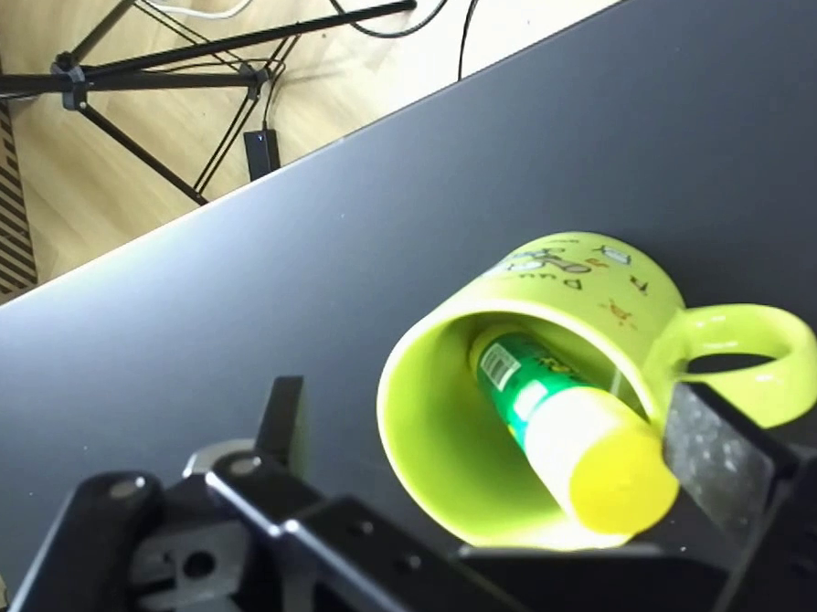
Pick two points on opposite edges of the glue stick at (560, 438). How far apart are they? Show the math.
Real size ≈ 2.9 cm
Edges: (533, 470), (602, 389)
Apparent size = √((602 − 533)² + (470 − 389)²) = 106 px
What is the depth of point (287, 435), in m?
0.127
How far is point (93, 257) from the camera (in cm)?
157.3
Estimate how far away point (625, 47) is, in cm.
23.4
